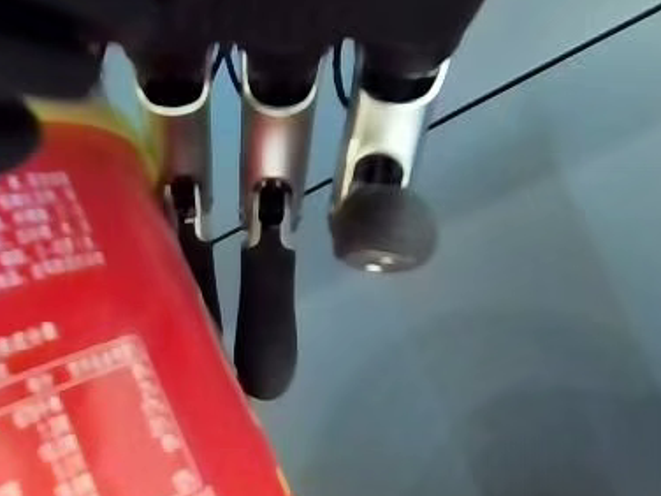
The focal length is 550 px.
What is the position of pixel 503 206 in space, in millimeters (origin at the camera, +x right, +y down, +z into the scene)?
(63, -14, 229)

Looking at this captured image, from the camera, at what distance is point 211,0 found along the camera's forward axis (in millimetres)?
63

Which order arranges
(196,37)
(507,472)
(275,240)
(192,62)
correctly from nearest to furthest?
(196,37), (192,62), (275,240), (507,472)

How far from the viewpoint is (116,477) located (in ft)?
0.23

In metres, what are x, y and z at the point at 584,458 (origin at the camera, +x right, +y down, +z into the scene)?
(0.089, 0.076, 0.212)

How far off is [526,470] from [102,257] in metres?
0.19

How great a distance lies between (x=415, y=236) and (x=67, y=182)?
0.209ft

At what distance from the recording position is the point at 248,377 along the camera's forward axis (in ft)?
0.42

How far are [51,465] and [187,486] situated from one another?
19 mm

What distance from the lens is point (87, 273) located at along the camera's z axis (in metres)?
0.08

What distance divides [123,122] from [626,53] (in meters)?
0.20

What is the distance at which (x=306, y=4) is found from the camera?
2.69 inches

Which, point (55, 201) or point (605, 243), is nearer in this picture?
point (55, 201)

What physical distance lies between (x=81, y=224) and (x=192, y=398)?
1.27 inches

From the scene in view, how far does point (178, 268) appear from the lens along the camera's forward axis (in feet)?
0.30

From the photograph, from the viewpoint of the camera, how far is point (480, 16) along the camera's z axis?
241 mm

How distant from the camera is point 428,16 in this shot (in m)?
0.07

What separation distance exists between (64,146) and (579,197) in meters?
0.19

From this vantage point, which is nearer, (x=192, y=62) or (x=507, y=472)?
(x=192, y=62)

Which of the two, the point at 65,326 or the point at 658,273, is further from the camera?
the point at 658,273

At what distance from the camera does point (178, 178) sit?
0.377 ft

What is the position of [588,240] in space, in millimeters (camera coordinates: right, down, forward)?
(90, -1, 224)

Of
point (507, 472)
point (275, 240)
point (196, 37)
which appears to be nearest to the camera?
point (196, 37)
